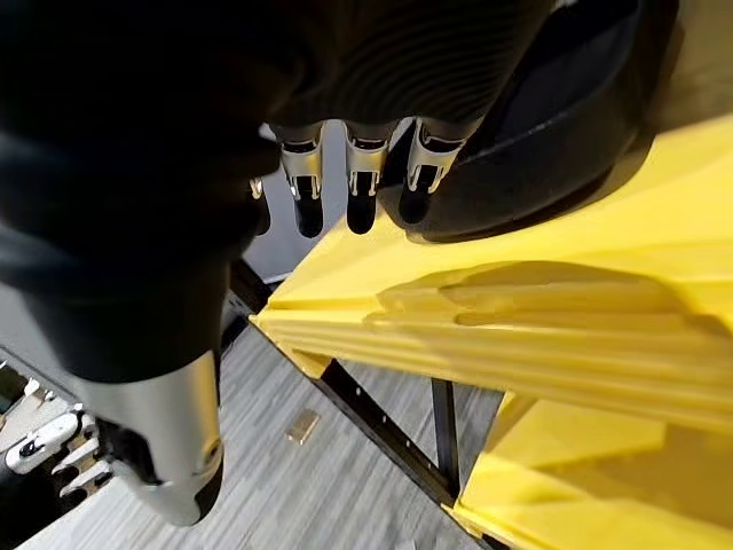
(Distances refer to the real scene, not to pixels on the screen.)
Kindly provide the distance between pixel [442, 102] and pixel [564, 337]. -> 10.3cm
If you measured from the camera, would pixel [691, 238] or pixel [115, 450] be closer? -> pixel [115, 450]
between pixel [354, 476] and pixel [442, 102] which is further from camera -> pixel [354, 476]
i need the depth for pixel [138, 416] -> 7.2cm
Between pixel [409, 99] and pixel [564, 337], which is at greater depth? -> pixel [564, 337]
